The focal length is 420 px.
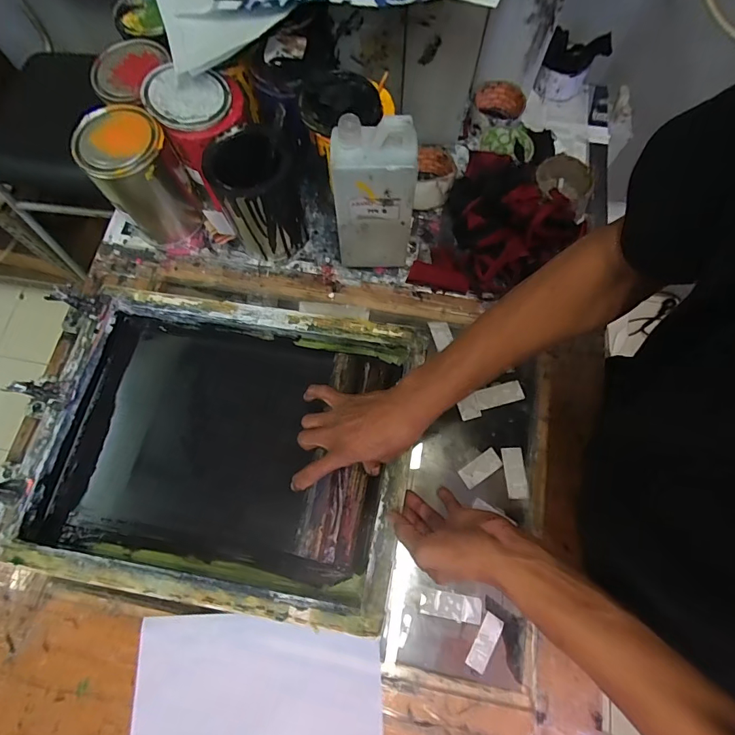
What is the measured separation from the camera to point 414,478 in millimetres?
533

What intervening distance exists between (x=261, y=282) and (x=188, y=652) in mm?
468

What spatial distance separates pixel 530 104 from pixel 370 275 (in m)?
0.433

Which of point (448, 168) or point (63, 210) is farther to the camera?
point (63, 210)

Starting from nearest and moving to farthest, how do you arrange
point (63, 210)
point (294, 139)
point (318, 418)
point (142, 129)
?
point (318, 418) → point (142, 129) → point (294, 139) → point (63, 210)

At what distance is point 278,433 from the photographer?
0.540 metres

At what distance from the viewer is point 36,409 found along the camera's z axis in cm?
55.3

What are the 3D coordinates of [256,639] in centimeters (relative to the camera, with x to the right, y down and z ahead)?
(-12.6, 30.8, 47.3)

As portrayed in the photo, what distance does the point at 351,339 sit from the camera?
1.784 feet

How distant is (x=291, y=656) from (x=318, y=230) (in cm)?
55.8

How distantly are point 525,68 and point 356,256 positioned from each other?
0.426 metres

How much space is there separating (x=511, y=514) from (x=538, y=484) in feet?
0.171

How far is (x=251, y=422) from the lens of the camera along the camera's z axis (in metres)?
0.543

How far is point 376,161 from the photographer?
435 millimetres

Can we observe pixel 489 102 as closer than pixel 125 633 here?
No

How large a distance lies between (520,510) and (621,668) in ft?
0.676

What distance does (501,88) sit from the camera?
0.668 meters

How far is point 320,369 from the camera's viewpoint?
0.562 m

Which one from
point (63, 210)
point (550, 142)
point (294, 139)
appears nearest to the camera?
point (294, 139)

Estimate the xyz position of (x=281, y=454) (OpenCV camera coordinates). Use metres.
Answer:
(-0.110, 0.111, 0.533)

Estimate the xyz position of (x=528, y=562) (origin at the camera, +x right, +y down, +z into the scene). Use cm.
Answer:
(13.8, 16.7, 35.7)

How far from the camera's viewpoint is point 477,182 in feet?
2.023

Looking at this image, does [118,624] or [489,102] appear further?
[489,102]
